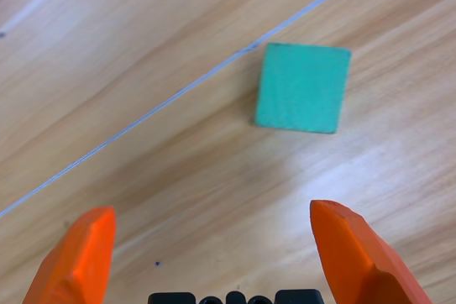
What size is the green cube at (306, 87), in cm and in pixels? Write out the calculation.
Real size ≈ 4.1 cm
Opposite edges: (258, 82), (344, 92)
Apparent size = √((344 - 258)² + (92 - 82)²) = 87 px
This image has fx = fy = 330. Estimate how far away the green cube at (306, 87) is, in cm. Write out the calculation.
Distance from the camera = focal length × real size / apparent size = 330 × 4.1 / 87 = 15.6 cm
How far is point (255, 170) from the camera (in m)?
0.21
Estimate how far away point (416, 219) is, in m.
0.20
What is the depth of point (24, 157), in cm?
23.3
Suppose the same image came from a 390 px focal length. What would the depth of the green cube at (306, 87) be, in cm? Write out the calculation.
Distance from the camera = focal length × real size / apparent size = 390 × 4.1 / 87 = 18.4 cm
